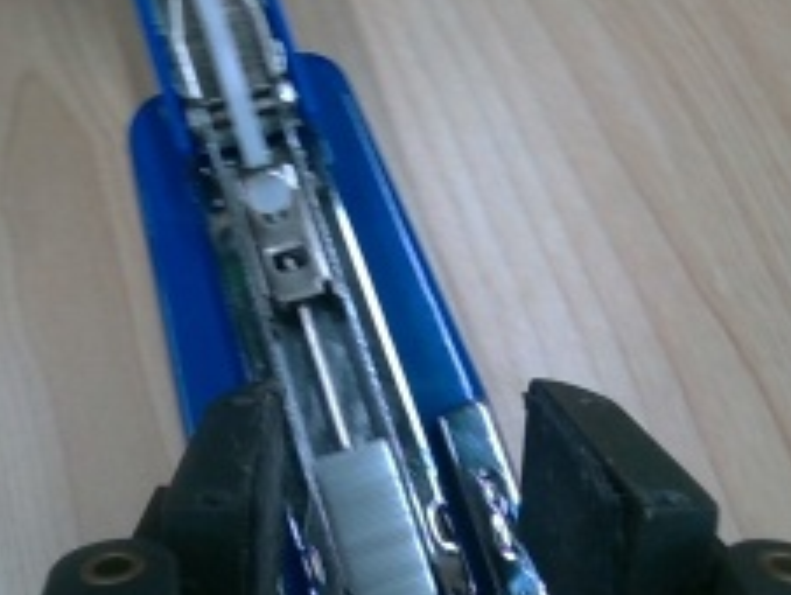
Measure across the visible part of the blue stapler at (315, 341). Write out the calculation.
Actual size ≈ 5.2 cm
Edge pixels: (177, 381), (442, 305)
Size in the image = sqrt((442 - 177)^2 + (381 - 305)^2) = 276 px
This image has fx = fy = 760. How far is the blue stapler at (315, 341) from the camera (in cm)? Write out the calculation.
Depth = focal length * actual size / size in the image = 760 * 5.2 / 276 = 14.3 cm
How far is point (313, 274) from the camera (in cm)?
13.1
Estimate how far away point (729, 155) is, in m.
0.163
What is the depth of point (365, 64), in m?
0.172
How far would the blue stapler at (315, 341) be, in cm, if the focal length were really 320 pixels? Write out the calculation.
Depth = focal length * actual size / size in the image = 320 * 5.2 / 276 = 6.0 cm
